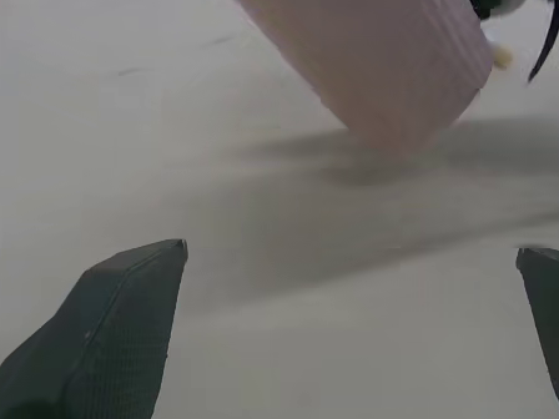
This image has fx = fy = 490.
In the comparison between point (25, 344) and point (416, 86), the closer to the camera is point (25, 344).
Measured from the camera, point (447, 8) is 0.192 metres away.
Seen from the camera, of point (132, 292) and point (367, 48) the further one is point (367, 48).
